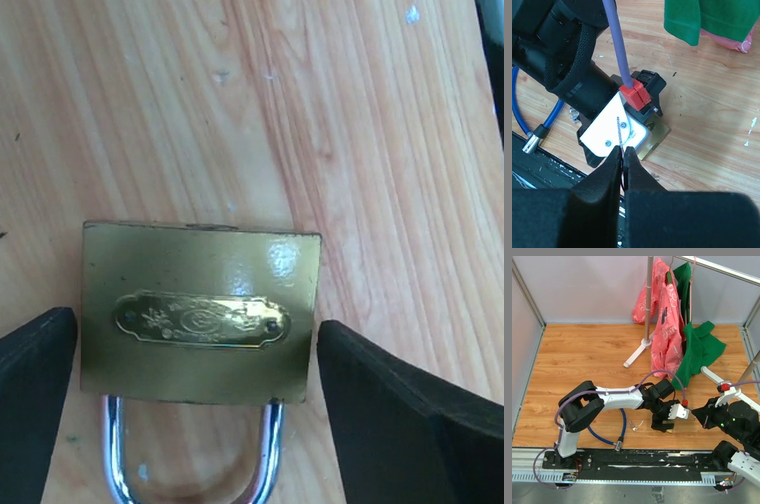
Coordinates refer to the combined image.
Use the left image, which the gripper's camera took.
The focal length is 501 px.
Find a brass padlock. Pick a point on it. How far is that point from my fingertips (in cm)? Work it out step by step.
Where the fingertips would meet: pixel (195, 327), depth: about 14.9 cm
Brass padlock: pixel (198, 319), depth: about 14.0 cm
Ahead = object depth - fingertip depth = 14.0 - 14.9 = -0.9 cm
Right of the fingertips: about 0.1 cm
Down from the fingertips: about -0.3 cm
Distance = sqrt(ahead^2 + right^2 + down^2) = sqrt((-0.9)^2 + 0.1^2 + (-0.3)^2) = 1.0 cm
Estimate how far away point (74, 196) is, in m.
0.148
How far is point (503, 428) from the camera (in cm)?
7.1
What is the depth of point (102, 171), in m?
0.147
